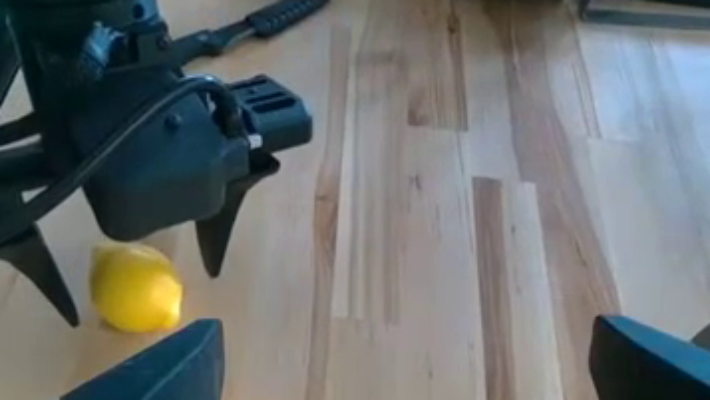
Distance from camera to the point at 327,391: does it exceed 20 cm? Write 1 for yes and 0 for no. 1
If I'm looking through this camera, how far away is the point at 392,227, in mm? 406 mm
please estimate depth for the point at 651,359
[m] 0.087 m
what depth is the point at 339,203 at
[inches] 16.3 in
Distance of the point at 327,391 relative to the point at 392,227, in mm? 114 mm
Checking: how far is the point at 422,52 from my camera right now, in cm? 50.7 cm
